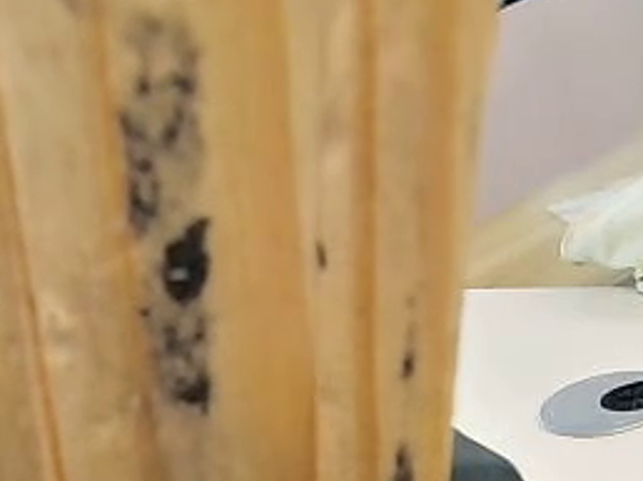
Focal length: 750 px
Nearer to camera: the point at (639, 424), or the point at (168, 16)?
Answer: the point at (168, 16)
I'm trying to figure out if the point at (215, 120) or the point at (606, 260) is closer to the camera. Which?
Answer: the point at (215, 120)
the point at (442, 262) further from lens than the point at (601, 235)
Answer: nope
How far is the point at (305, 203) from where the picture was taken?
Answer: 57 millimeters
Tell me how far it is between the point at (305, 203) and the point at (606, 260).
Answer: 493 millimeters
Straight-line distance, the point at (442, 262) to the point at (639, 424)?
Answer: 337 millimeters
